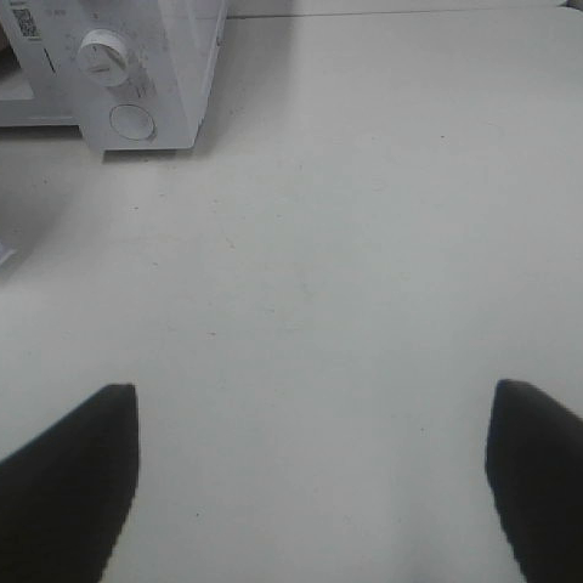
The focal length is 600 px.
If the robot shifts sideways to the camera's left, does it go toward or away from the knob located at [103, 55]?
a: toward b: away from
a

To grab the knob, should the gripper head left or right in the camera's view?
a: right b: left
b

